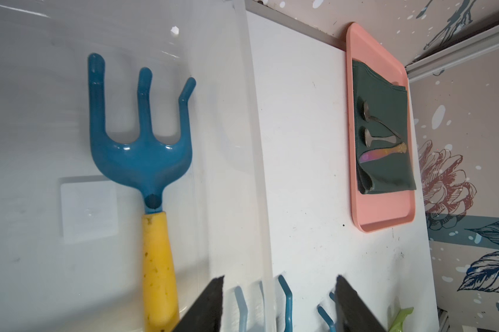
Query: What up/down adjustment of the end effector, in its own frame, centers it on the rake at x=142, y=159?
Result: up 24 mm
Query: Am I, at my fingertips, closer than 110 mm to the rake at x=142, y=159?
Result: no
